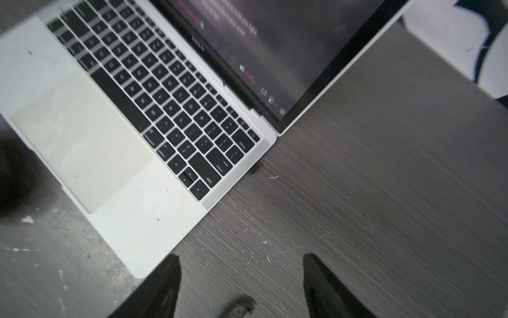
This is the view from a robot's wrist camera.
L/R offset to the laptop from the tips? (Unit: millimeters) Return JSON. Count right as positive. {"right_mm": -114}
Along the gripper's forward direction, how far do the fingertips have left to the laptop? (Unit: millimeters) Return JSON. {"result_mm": 163}
